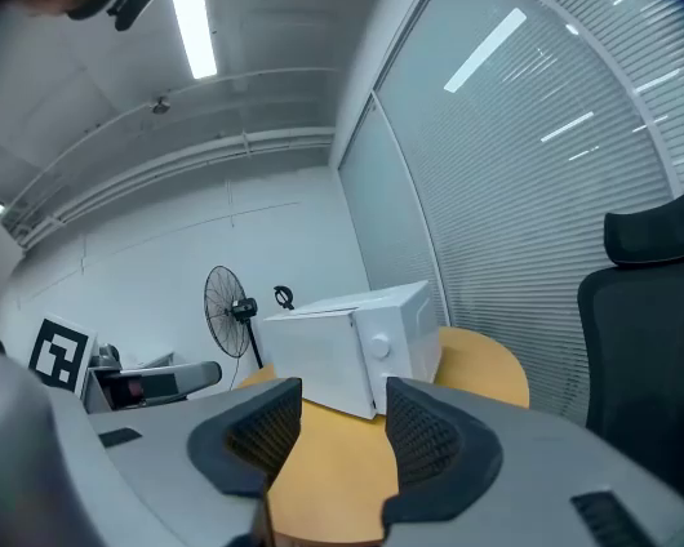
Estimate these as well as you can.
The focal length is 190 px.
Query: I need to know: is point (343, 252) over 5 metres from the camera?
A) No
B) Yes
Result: A) No
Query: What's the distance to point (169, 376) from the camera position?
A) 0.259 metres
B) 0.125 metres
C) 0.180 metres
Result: B) 0.125 metres
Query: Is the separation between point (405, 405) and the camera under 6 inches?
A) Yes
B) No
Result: A) Yes
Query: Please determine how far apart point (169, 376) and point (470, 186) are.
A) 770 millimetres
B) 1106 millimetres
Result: B) 1106 millimetres
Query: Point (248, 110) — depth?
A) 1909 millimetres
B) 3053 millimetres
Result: A) 1909 millimetres
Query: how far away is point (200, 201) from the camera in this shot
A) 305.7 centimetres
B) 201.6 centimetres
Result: B) 201.6 centimetres
